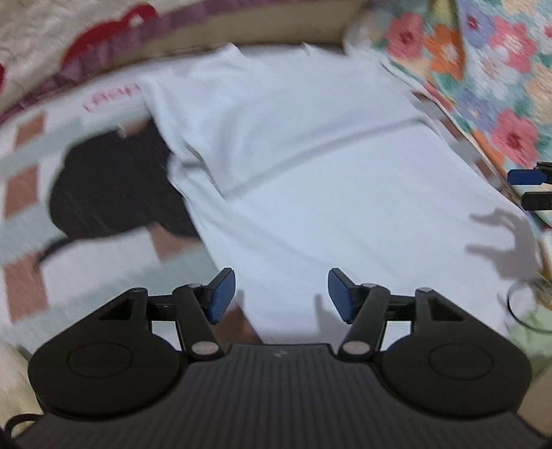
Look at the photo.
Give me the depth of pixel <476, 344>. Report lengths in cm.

5 cm.

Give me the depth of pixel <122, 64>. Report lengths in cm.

35 cm.

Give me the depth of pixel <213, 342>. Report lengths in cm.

6 cm.

